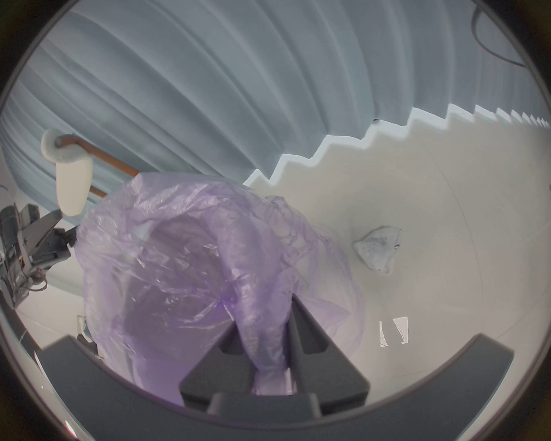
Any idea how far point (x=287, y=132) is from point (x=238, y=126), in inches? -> It comes to 7.1 inches.
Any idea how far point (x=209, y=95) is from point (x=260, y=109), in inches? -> It comes to 6.9 inches.
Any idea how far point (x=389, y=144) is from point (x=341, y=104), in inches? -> It comes to 8.3 inches.
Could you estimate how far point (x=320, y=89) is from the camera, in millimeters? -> Around 374 millimeters.
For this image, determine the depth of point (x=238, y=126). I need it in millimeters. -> 420 millimeters or so.
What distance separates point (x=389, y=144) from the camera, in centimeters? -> Estimated at 38.6 centimeters.
